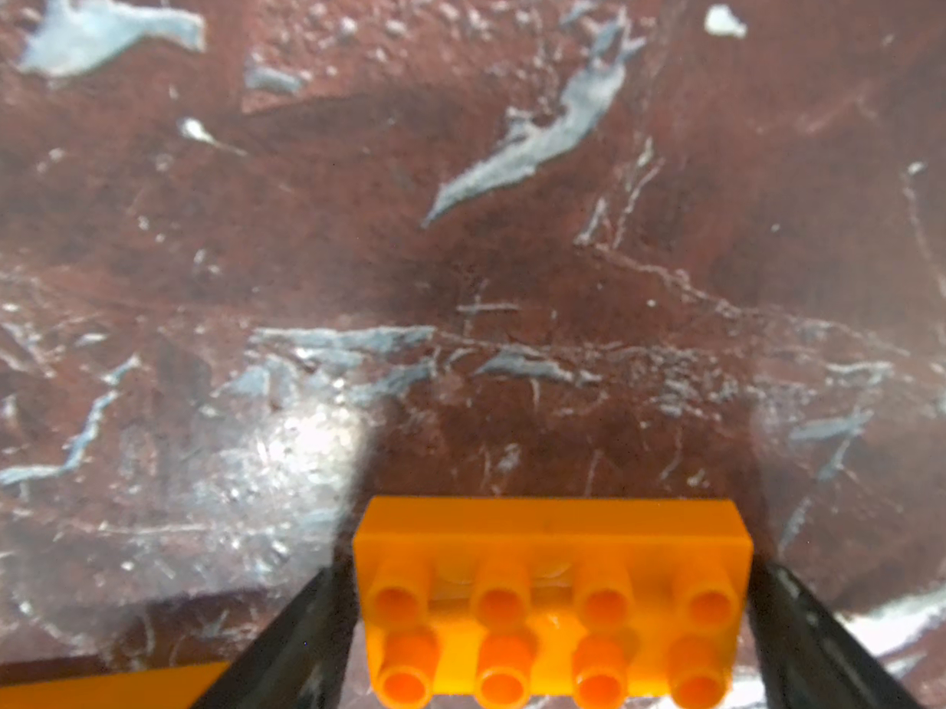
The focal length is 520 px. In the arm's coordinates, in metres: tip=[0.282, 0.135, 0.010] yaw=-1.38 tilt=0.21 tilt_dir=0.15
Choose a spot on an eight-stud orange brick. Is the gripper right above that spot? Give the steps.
Eight-stud orange brick: pixel (553, 608)
Where the gripper would land: (551, 591)
Gap right in the picture ~ 0.000 m
Gap up in the picture ~ 0.007 m, after correcting for the viewing angle (in raw pixels, the point is below the landing spot)
Picture right, in the arm's axes = (cos(yaw), sin(yaw)) = (cos(-1.38), sin(-1.38)) = (0.190, -0.982)
Picture up, in the arm's axes = (-sin(yaw), cos(yaw)) = (0.982, 0.190)
Move = gap right * picture right + gap up * picture up = 0.000 * (0.190, -0.982) + 0.007 * (0.982, 0.190) = (0.007, 0.001) m
Goal = tip + move = (0.282, 0.135) + (0.007, 0.001) = (0.289, 0.136) m
Length of the move = sqrt(0.007**2 + 0.001**2) = 0.007 m
Lined up (within 0.02 m)? 0.007 < 0.02, so yes
